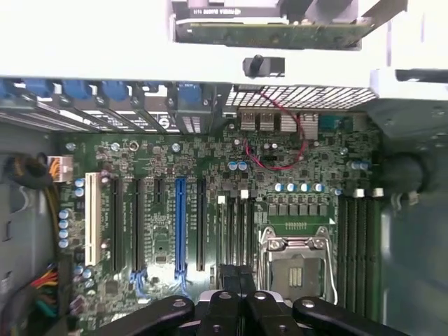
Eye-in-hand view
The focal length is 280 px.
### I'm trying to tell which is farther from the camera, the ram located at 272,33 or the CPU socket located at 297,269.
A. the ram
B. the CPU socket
B

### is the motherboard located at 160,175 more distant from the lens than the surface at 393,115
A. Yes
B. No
A

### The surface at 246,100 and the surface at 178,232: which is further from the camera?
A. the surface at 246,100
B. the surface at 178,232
B

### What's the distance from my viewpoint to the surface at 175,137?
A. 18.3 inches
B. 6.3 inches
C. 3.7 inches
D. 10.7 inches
D

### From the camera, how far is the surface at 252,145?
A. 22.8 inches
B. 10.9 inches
B

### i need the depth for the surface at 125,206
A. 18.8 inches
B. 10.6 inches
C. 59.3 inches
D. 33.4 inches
B

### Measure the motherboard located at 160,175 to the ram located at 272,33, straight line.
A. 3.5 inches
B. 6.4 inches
B

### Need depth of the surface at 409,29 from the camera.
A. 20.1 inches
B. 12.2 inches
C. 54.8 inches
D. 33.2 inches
B

